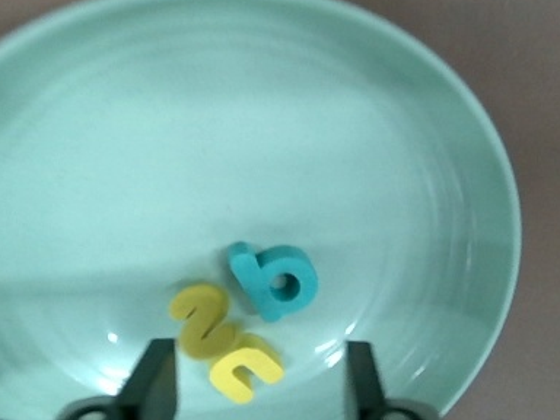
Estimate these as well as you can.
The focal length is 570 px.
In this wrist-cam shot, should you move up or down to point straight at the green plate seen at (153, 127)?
up

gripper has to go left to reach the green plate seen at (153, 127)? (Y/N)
Y

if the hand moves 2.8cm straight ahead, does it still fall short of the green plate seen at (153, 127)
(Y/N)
N

